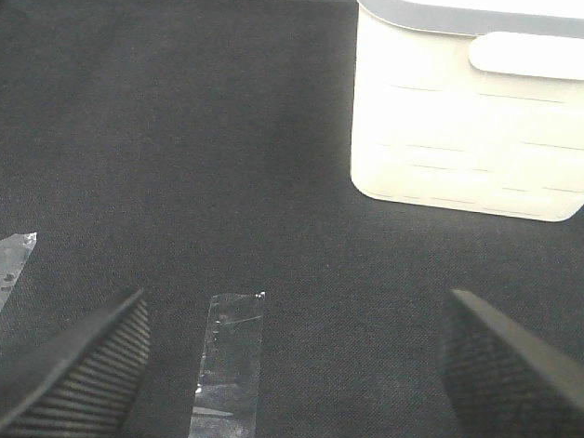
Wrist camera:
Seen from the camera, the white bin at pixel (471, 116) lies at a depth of 0.338 m.
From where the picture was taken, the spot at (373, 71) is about 0.330 m away.
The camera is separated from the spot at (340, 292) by 0.386 m.
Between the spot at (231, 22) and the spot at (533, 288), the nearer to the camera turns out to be the spot at (533, 288).
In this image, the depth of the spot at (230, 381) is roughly 0.342 m.
